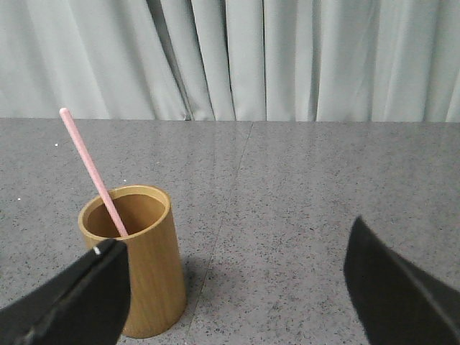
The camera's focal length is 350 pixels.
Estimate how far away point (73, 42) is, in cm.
79.8
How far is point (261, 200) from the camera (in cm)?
53.8
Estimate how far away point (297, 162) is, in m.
0.630
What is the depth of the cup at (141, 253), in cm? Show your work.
Real size ≈ 15.0 cm
Opposite edges: (115, 188), (170, 326)
Size in the image = sqrt((170 - 115)^2 + (326 - 188)^2) = 149 px
Depth = focal length * real size / size in the image = 350 * 15.0 / 149 = 35.2 cm
